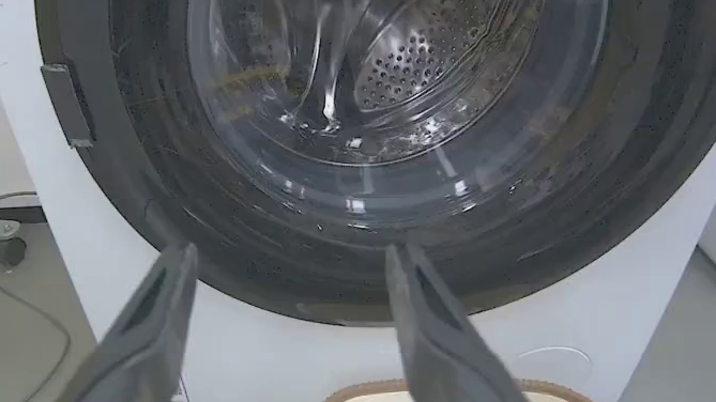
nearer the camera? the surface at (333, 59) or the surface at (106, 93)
The surface at (106, 93)
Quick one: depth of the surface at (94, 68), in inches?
14.1 inches
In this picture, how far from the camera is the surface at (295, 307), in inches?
18.8 inches
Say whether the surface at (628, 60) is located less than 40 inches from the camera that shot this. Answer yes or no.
Yes
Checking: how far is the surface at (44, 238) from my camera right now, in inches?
39.3 inches
